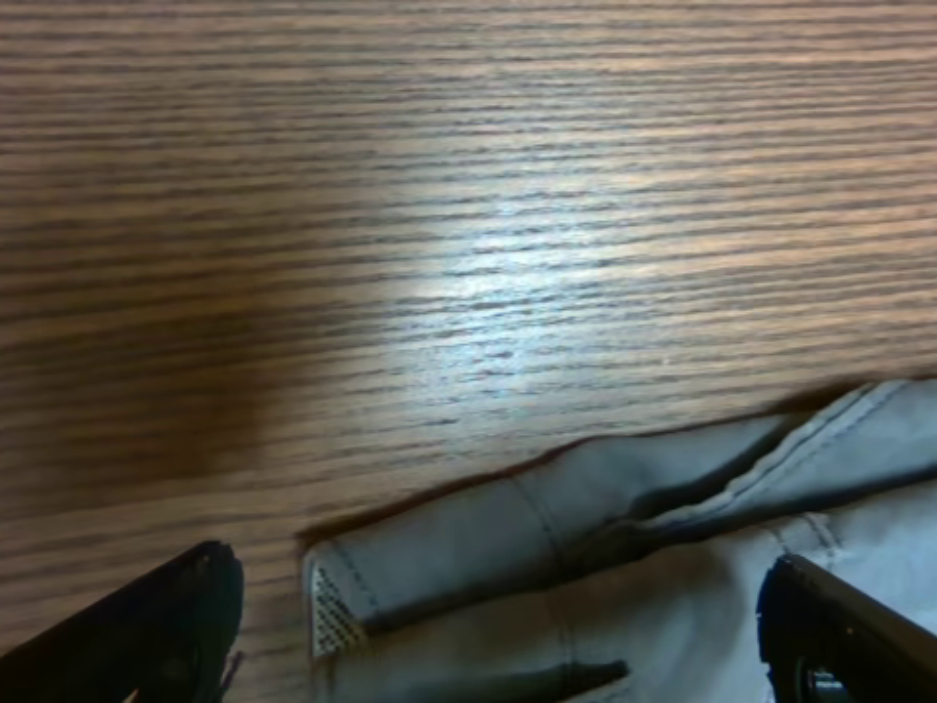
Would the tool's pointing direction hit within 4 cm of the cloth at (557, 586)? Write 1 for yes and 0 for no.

1

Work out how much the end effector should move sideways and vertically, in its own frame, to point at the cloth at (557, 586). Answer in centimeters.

The alignment correction needed for the cloth at (557, 586) in the gripper's own frame is 1.1 cm to the right and 2.4 cm down.

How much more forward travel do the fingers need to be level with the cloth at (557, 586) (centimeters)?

Moving straight along its axis, the tool tip reaches the level of the cloth at (557, 586) after 2.1 cm.

